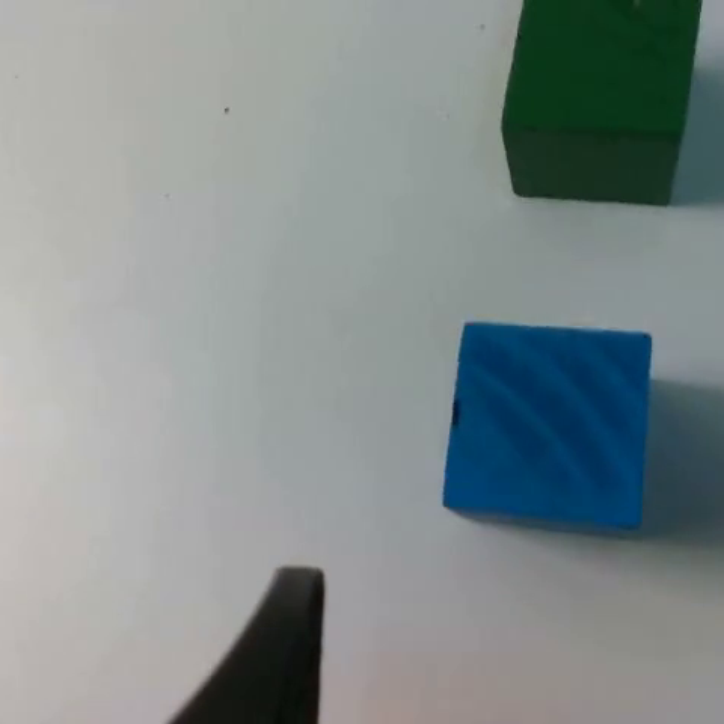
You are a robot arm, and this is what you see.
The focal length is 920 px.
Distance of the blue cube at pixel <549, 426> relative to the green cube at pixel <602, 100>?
Approx. 0.093 m
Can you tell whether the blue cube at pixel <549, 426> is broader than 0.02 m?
Yep
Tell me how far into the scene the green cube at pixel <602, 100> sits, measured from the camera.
Approx. 0.255 m
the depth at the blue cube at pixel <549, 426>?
Approx. 0.235 m
